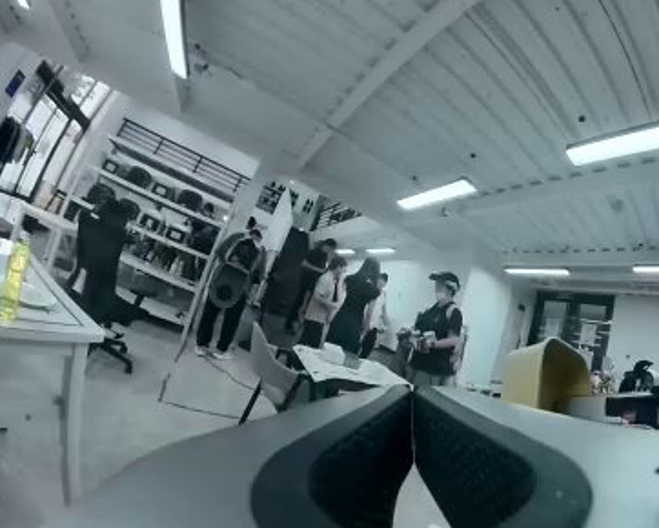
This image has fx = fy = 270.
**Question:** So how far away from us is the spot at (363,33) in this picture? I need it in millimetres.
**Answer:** 1718

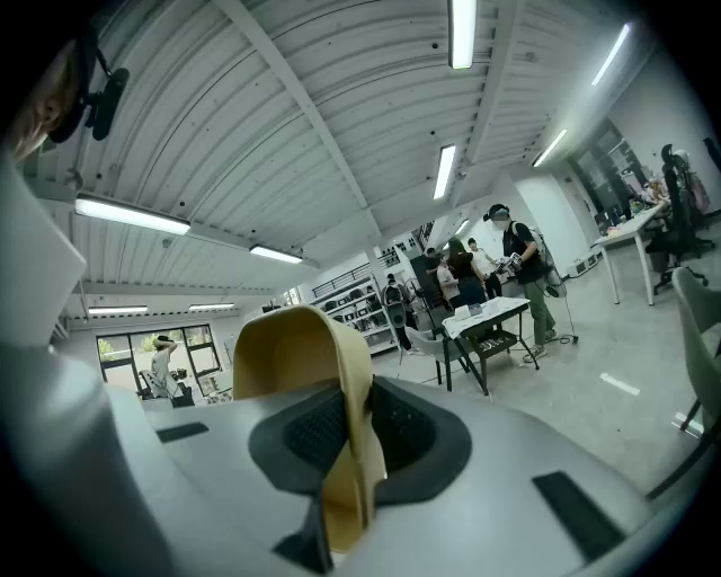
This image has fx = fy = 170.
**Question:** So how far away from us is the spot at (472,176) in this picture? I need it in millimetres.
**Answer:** 2829

